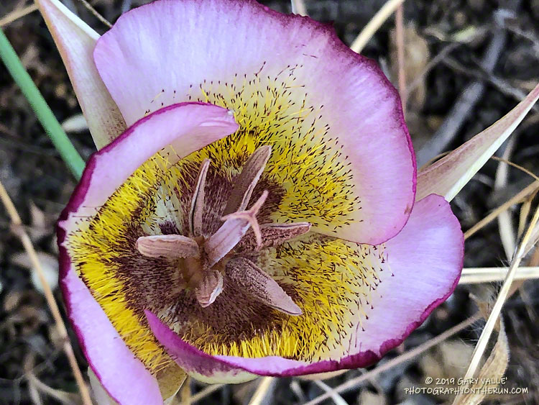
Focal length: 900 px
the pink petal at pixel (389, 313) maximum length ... 4 cm
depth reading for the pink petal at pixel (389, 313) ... 11 cm
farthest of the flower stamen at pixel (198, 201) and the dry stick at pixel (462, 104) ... The dry stick
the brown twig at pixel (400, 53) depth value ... 15 cm
